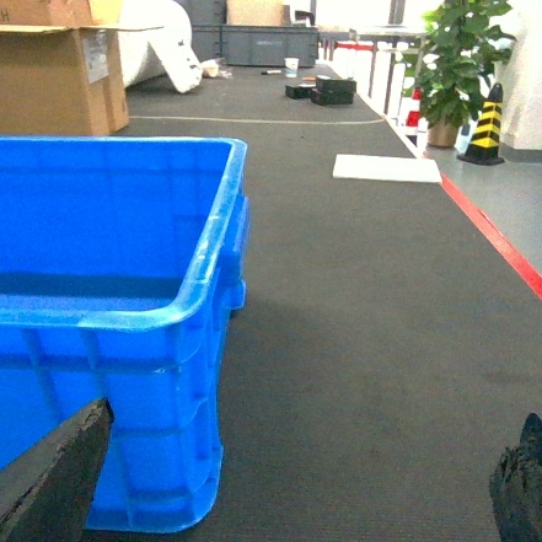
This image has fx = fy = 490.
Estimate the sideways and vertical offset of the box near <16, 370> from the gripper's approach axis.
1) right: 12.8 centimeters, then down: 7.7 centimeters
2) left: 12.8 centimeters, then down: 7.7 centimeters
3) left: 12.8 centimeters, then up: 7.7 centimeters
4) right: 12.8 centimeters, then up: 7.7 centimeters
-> 2
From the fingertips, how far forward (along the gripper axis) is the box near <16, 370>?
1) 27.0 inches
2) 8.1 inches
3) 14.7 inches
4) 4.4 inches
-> 4
